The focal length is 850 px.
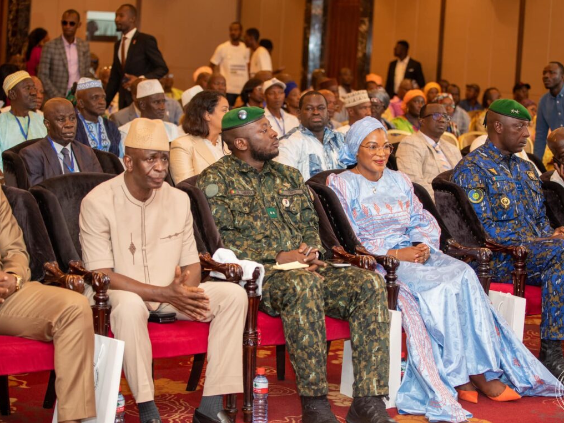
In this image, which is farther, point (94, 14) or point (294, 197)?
point (94, 14)

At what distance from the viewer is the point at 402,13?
14491 mm

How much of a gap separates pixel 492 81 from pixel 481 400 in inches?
410

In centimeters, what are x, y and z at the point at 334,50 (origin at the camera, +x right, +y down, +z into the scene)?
(87, -266, 1400)

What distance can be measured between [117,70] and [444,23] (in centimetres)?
741

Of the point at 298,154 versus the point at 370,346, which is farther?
the point at 298,154

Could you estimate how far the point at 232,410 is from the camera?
141 inches

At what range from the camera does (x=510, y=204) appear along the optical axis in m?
4.84

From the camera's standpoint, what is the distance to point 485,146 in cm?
503

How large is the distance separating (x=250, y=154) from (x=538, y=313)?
190 cm

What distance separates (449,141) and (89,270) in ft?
16.0

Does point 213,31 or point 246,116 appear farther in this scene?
point 213,31

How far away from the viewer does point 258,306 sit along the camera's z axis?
12.4 ft

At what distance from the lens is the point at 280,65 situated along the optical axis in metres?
14.3

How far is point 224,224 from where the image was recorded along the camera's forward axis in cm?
399

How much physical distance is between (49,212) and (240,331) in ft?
3.17

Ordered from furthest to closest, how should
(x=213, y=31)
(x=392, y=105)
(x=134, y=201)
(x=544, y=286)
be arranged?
1. (x=213, y=31)
2. (x=392, y=105)
3. (x=544, y=286)
4. (x=134, y=201)

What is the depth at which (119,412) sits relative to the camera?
3.30m

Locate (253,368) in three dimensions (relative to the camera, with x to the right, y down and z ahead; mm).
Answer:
(-124, 679, 3682)

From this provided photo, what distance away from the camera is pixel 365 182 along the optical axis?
14.7 feet

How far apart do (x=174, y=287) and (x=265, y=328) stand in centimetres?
55

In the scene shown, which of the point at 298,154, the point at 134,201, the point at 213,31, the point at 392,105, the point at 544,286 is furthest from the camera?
the point at 213,31

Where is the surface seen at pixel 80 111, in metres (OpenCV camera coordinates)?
(-1.41, -0.70, 5.96)
